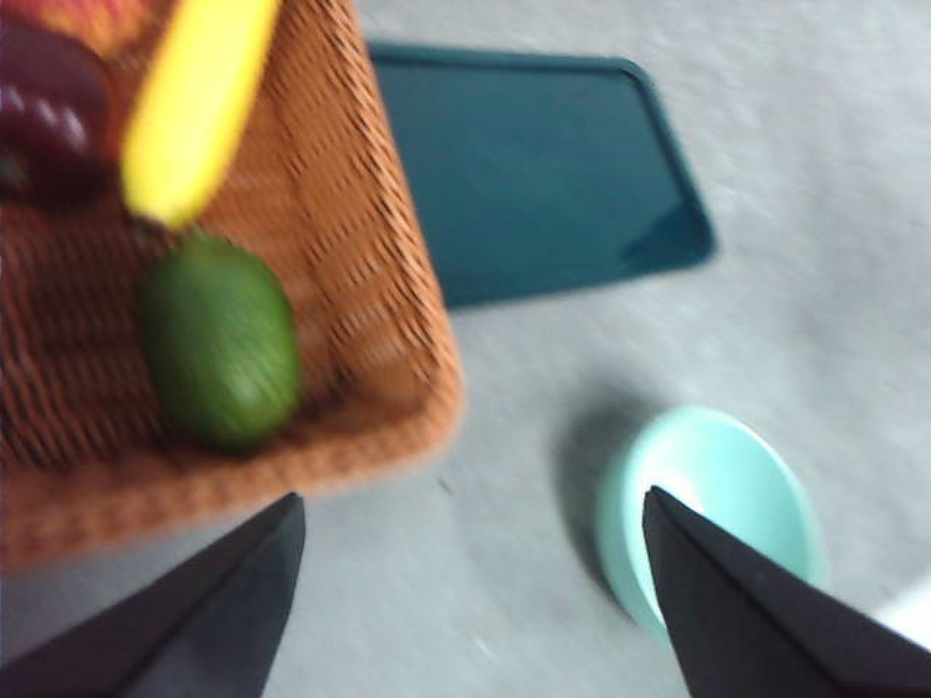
Query: is the brown wicker basket seen at (x=371, y=298) more right than the gripper fingers
Yes or no?
Result: No
Query: is the banana seen at (x=194, y=103) more right than the gripper fingers
Yes or no?
Result: No
Query: is the dark-green avocado seen at (x=221, y=341) more right than the gripper fingers
Yes or no?
Result: No
Query: up or down in the picture so the gripper points at the banana seen at (x=194, y=103)
Result: Up from the camera's view.
